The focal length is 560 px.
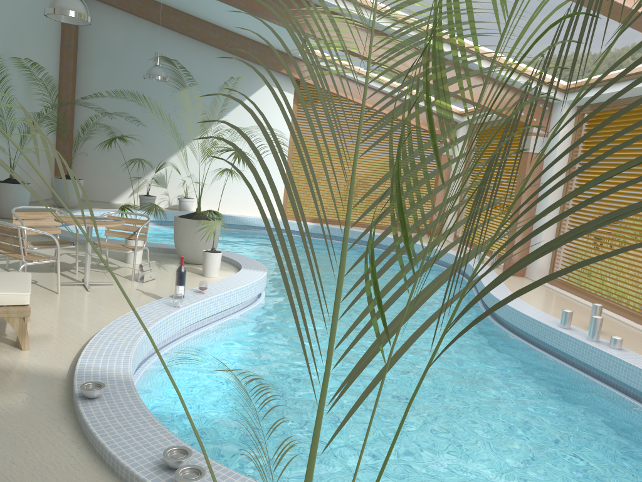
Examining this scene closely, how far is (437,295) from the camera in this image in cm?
885

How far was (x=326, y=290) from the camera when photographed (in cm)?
827

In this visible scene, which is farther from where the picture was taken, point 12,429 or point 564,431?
point 564,431

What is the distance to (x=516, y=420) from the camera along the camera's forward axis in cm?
445

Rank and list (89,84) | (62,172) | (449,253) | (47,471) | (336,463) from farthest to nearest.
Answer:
(89,84)
(449,253)
(336,463)
(47,471)
(62,172)

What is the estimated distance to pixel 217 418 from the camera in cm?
391

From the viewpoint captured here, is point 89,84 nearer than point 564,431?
No

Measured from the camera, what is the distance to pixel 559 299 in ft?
27.3

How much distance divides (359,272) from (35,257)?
5.73m

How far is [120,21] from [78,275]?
954 centimetres

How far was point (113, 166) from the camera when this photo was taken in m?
14.2

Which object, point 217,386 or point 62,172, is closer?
point 62,172

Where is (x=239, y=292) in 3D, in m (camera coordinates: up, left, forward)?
(-0.59, 0.94, 6.46)

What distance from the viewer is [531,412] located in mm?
4656

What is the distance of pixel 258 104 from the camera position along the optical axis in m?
14.3

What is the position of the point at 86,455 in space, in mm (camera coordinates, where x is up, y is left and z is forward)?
(-1088, 1187, 2818)

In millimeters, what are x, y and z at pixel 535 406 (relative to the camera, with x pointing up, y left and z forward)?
(-1422, -1842, 4784)

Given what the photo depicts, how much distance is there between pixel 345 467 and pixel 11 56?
36.2 ft

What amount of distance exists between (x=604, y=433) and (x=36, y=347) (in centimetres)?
444

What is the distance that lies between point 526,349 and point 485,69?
19.6 ft

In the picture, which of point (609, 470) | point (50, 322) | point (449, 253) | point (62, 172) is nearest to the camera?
point (62, 172)

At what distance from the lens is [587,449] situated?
161 inches

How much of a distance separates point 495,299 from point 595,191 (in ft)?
9.58
